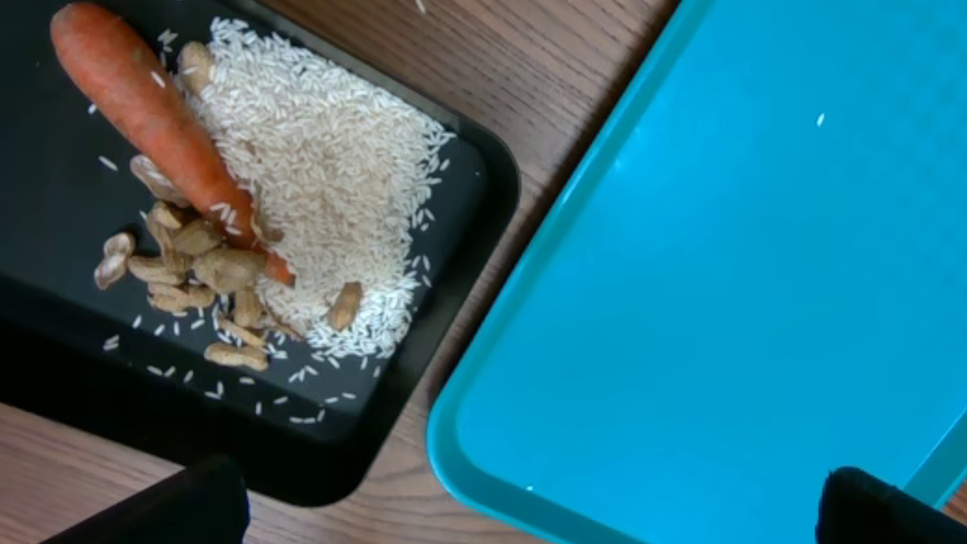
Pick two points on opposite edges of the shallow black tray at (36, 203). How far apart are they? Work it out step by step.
Actual size ≈ 18.6 cm
Edge pixels: (102, 434), (252, 3)
Apparent size = √((252 - 102)² + (434 - 3)²) = 456 px
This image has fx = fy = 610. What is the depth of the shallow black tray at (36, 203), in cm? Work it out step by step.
Distance from the camera = focal length × actual size / apparent size = 610 × 18.6 / 456 = 24.9 cm
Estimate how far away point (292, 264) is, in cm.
26.3
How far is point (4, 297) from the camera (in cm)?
26.0
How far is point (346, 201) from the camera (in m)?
0.264
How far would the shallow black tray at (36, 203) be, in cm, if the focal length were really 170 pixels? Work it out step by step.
Distance from the camera = focal length × actual size / apparent size = 170 × 18.6 / 456 = 6.9 cm
